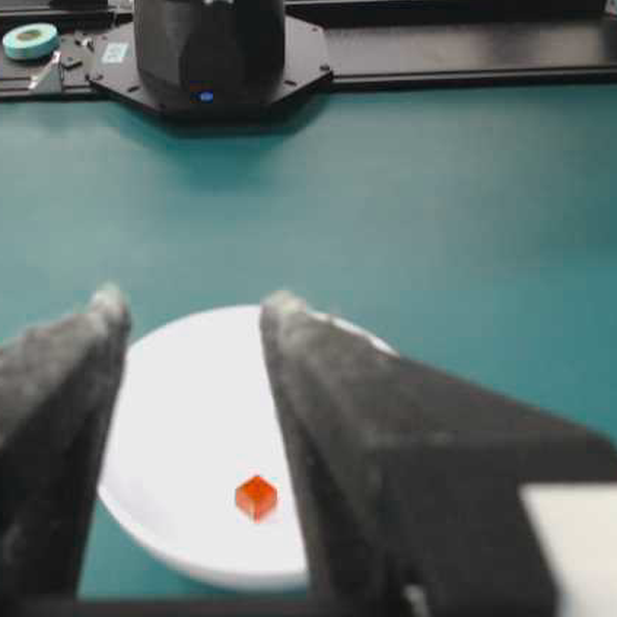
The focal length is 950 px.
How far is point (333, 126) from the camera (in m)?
0.747
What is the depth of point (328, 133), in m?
0.739
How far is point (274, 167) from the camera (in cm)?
70.1
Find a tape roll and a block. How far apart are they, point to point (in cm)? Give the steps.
Tape roll: at (32, 40), depth: about 85.4 cm
Block: at (255, 496), depth: about 43.3 cm
Gap across the image: about 36.2 cm
Depth gap = 85.4 - 43.3 = 42.1 cm
Total distance = sqrt(gap across the image^2 + depth gap^2) = sqrt(36.2^2 + 42.1^2) = 55.5 cm
